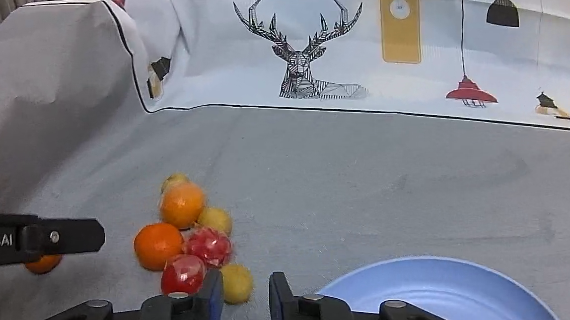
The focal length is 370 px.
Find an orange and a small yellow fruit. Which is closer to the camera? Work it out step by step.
Orange: at (157, 241), depth ≈ 27.1 cm
Small yellow fruit: at (238, 280), depth ≈ 24.5 cm
Depths: 24.5 < 27.1
Closer to the camera: small yellow fruit
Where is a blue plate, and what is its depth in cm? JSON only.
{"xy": [472, 295], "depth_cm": 21.1}
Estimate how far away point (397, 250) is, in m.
0.270
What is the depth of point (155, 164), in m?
0.396
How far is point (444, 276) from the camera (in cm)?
22.1
